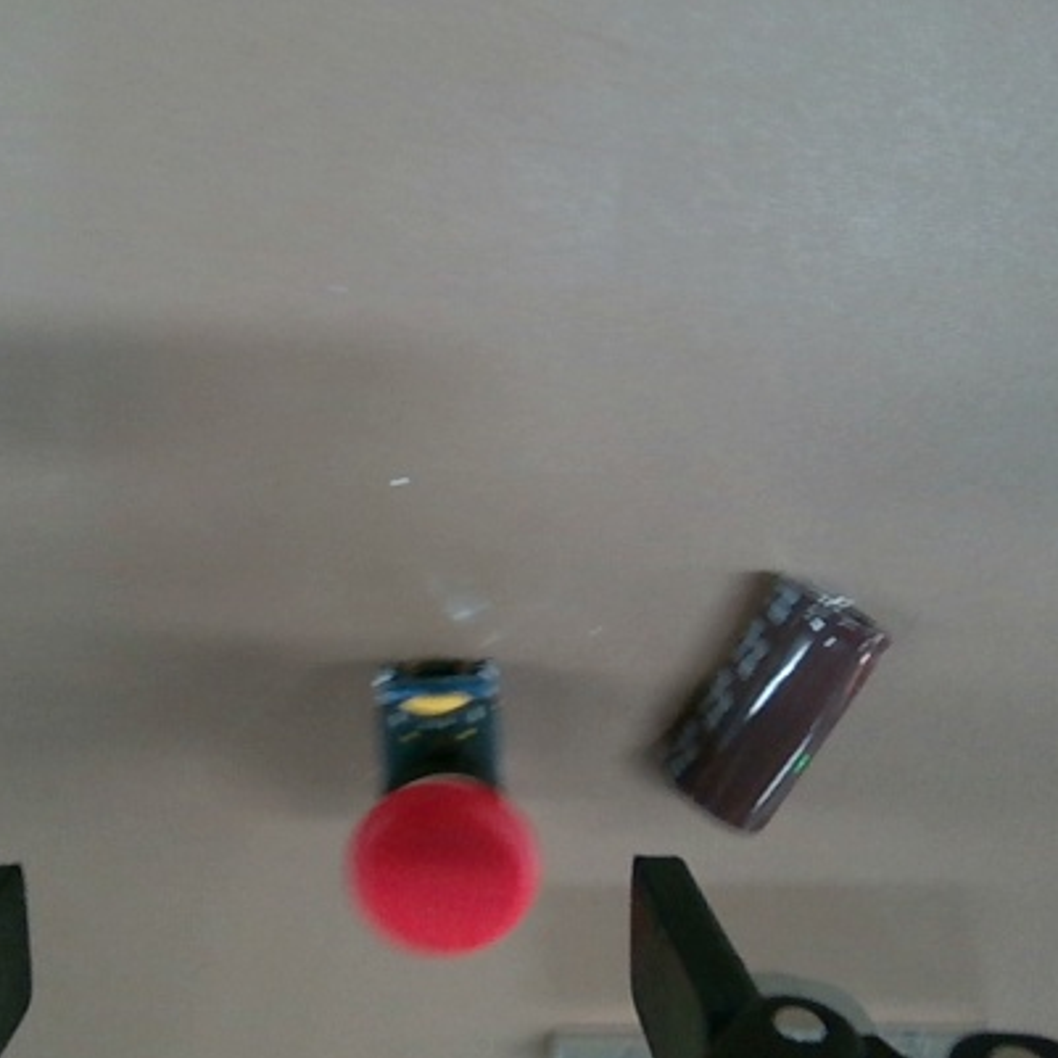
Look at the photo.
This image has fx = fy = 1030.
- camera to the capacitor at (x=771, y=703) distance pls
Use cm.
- 25.1 centimeters
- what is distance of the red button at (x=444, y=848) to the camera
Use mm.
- 204 millimeters
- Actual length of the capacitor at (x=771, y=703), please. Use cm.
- 6.3 centimeters
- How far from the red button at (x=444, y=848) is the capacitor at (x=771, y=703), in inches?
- 3.8 inches
